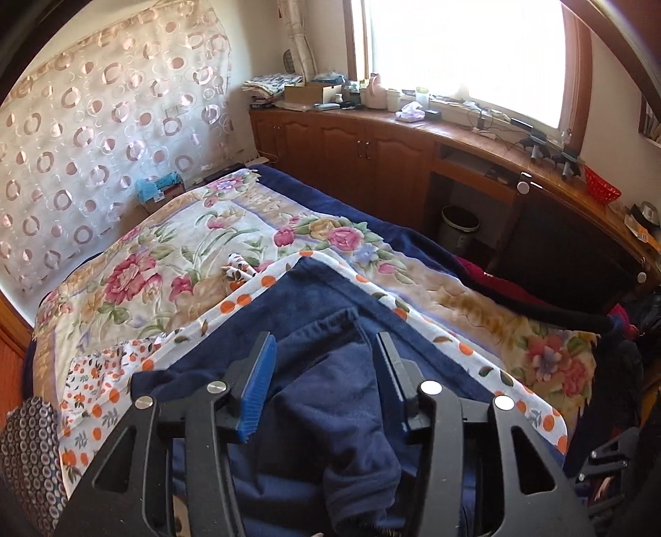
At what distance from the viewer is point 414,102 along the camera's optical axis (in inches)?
40.64

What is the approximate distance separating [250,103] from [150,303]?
1.685 metres

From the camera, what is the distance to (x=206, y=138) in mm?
1485

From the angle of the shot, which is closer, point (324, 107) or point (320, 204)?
point (320, 204)

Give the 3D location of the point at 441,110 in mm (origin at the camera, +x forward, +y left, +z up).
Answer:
(1053, -642, 913)

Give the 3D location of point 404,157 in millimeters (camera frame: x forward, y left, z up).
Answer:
(1073, -388, 575)

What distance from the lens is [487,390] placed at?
8.40 inches

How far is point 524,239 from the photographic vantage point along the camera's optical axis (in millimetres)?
479

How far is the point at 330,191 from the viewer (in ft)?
5.091

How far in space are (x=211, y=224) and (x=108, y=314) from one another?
518 millimetres

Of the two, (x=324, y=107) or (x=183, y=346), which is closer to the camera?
(x=183, y=346)

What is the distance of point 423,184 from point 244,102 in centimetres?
145.1

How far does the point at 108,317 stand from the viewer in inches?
24.16

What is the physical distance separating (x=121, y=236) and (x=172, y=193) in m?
0.511

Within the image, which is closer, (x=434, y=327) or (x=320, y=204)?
(x=434, y=327)

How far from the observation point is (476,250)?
4.281ft

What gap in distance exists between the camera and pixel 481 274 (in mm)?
608

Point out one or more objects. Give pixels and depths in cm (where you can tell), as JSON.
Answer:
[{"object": "cluttered wooden counter", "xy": [475, 136], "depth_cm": 91.2}, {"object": "bed", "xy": [174, 256], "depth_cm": 79.0}, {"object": "curtained wall", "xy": [103, 115]}]
